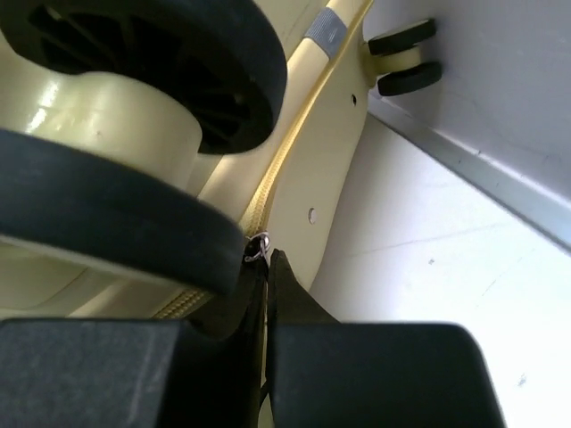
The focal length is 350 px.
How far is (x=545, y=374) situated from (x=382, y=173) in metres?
0.17

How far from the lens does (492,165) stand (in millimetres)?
247

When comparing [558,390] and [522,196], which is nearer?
[558,390]

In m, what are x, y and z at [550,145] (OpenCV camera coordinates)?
(0.160, -0.045, 0.210)

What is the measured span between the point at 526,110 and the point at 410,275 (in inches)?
4.88

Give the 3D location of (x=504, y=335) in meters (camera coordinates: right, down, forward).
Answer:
(0.108, 0.058, 0.171)

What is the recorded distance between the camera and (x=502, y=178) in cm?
23.6

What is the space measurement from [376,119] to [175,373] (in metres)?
0.34

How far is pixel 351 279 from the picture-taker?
0.761 feet

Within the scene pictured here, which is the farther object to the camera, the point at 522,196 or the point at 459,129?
the point at 459,129

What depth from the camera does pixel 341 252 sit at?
25.1cm

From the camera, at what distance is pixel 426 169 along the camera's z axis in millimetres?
264

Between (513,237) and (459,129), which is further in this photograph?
(459,129)

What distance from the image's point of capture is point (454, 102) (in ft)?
0.86

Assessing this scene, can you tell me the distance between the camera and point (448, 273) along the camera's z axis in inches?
8.06

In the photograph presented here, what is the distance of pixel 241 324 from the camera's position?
74mm

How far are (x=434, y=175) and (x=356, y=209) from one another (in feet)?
0.20
